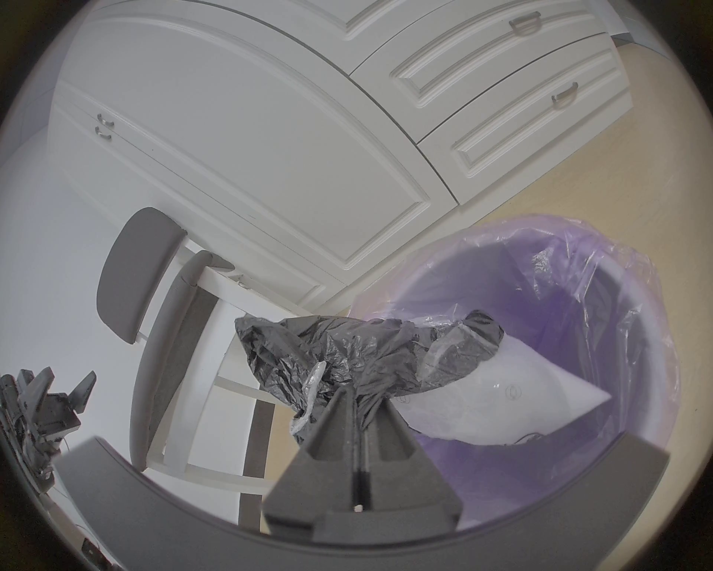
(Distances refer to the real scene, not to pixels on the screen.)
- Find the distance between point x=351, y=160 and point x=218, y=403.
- 972 mm
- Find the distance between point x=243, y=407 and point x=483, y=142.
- 1188 mm
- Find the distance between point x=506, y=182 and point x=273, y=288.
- 760 mm
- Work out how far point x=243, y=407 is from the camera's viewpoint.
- 680 mm
